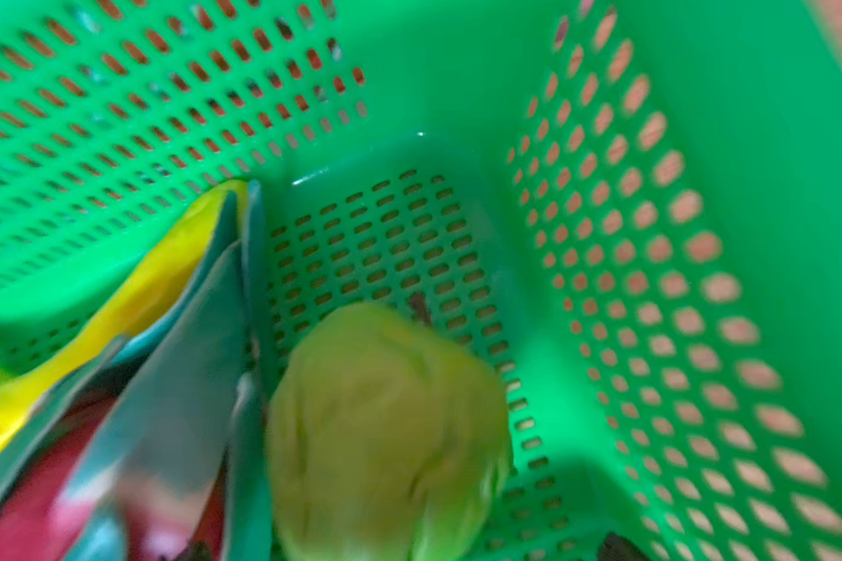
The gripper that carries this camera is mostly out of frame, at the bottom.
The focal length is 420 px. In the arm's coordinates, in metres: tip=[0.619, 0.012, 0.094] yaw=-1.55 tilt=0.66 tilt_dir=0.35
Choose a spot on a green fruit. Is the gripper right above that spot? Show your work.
Green fruit: at (387, 458)
Going straight down, the gripper lands at: (411, 548)
Offset right in the image ≈ -0.006 m
Offset up in the image ≈ 0.020 m
Image right, in the arm's axes = (cos(yaw), sin(yaw)) = (cos(-1.55), sin(-1.55)) = (0.021, -1.000)
Image up, in the arm's axes = (-sin(yaw), cos(yaw)) = (1.000, 0.021)
Move = offset right · image right + offset up · image up = -0.006 · (0.021, -1.000) + 0.020 · (1.000, 0.021) = (0.020, 0.006) m
Goal = tip + move = (0.619, 0.012) + (0.020, 0.006) = (0.639, 0.018) m
Distance to move = √(0.020² + 0.006²) = 0.021 m
Lined up (within 0.02 m)? 0.021 ≥ 0.02, so no
